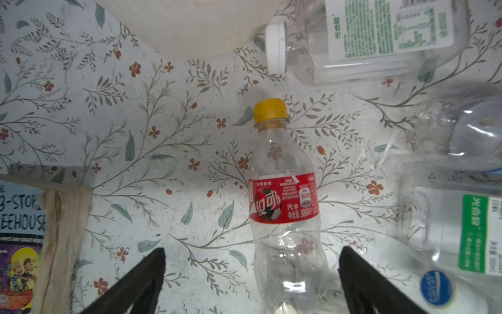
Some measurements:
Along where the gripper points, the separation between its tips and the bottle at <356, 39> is 10.8 cm.
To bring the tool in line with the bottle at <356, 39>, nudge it right.
